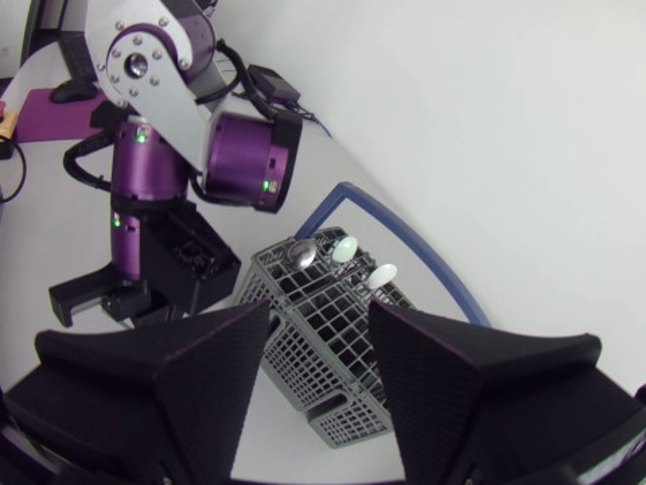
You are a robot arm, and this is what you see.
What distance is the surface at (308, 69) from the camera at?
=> 101.3 cm
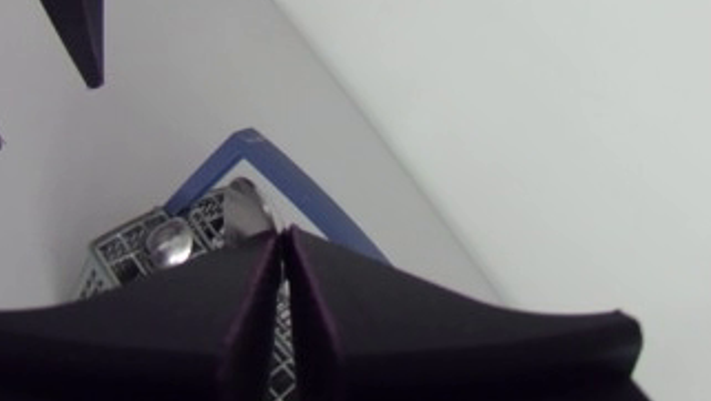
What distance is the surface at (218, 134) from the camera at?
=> 57.9 cm
